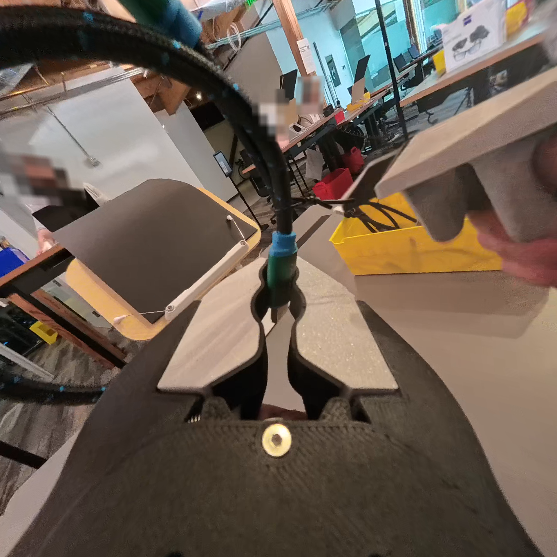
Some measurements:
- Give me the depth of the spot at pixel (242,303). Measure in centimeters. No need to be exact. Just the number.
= 9
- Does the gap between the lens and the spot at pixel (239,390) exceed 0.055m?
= Yes.
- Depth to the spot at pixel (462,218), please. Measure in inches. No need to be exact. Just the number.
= 5
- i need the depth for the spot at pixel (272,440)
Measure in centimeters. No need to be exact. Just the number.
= 5
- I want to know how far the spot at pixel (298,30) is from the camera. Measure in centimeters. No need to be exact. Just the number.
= 358
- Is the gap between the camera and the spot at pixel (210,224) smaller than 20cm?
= No.
